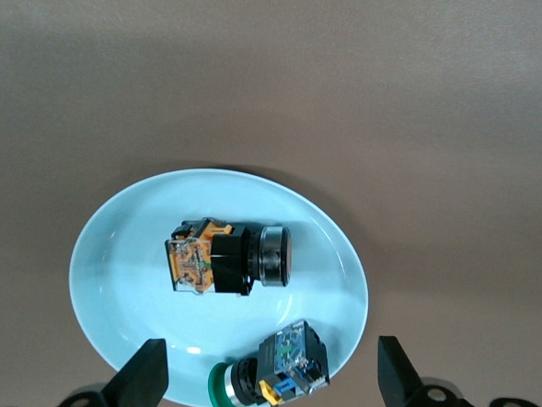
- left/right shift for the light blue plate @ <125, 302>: left: 10.8 cm
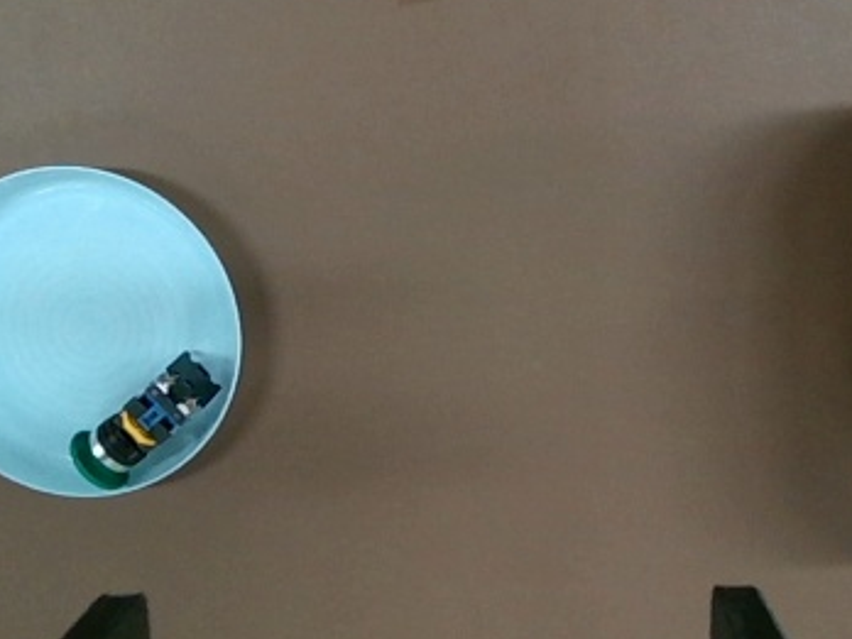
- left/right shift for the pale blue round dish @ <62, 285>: left: 23.5 cm
